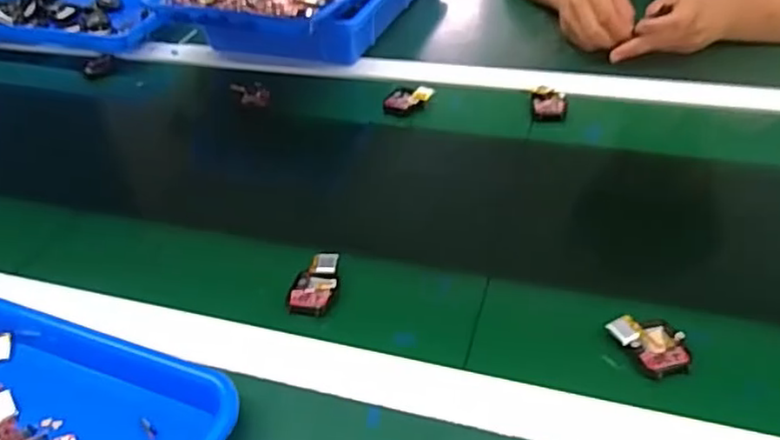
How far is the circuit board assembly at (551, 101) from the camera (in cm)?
72.2
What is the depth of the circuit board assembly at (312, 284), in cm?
53.6
